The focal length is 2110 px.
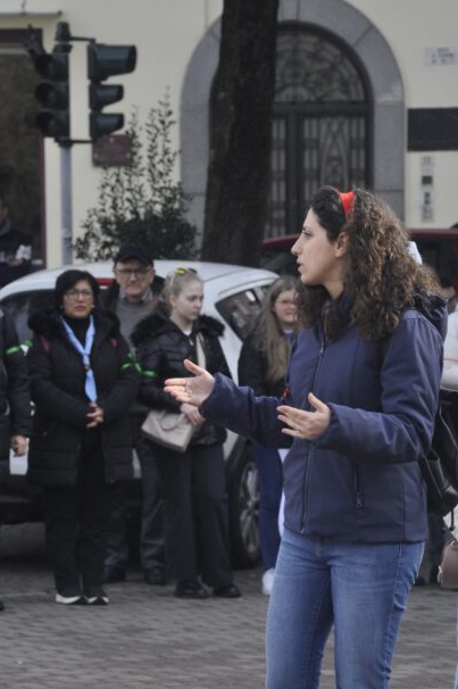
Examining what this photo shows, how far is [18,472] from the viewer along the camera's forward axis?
1207cm

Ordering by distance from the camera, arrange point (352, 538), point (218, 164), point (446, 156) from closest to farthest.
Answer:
1. point (352, 538)
2. point (218, 164)
3. point (446, 156)

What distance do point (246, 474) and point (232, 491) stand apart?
0.61ft

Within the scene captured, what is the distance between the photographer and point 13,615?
36.4 feet

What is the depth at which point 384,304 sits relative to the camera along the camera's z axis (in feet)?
18.7

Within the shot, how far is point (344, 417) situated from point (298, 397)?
0.42 meters

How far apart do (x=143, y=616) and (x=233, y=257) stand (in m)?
5.27

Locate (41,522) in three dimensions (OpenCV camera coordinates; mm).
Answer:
(-1203, 1141, 13532)

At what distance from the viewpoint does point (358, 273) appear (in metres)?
5.72

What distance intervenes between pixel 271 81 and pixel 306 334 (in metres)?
10.2

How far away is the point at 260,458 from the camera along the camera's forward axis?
11.6 metres

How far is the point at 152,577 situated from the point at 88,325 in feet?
5.31

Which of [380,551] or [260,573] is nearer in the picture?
[380,551]

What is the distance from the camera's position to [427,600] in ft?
38.3

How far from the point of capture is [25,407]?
37.0 feet

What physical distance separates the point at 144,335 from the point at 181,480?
2.71 feet

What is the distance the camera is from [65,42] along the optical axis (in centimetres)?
1567

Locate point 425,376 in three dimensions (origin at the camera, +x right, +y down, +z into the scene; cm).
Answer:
(53, 9, 567)

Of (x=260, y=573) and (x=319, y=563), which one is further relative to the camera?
(x=260, y=573)

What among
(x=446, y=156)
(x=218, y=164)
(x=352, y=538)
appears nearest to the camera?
(x=352, y=538)

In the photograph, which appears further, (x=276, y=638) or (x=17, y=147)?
(x=17, y=147)

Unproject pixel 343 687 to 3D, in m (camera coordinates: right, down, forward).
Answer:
(0.31, 0.94, 5.75)

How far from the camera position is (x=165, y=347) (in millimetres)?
11681
